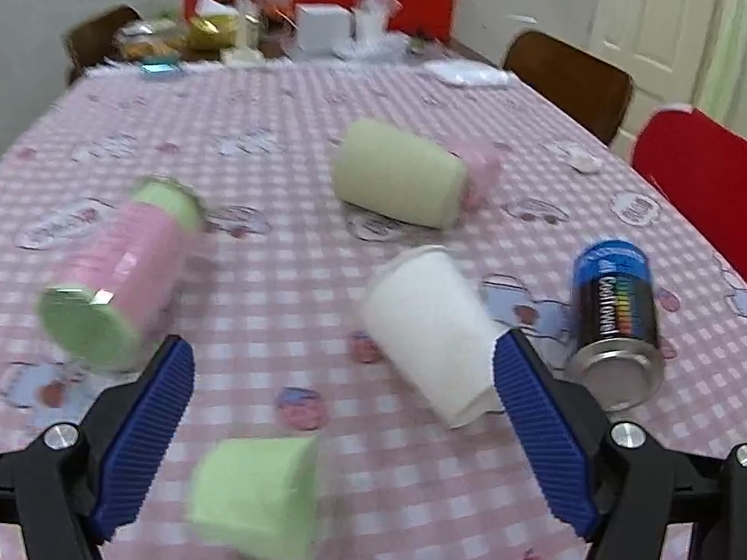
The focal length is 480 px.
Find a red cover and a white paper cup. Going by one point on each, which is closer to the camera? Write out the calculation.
Red cover: at (702, 170), depth ≈ 60.0 cm
White paper cup: at (420, 309), depth ≈ 24.8 cm
Compare the depths: 24.8 < 60.0
Answer: white paper cup
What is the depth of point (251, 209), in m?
0.42
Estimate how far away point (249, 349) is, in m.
0.29
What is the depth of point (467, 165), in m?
0.40
